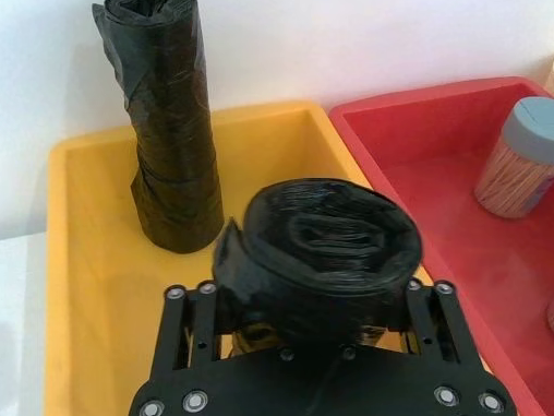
### how far away is the yellow plastic bin near (86, 311) from the camera in this shot
Round it.
23 centimeters

### What is the depth value of point (124, 323)? Round it.
27 centimeters

### Let me check the distance from point (537, 343) to point (291, 66). Round it.
25 centimeters

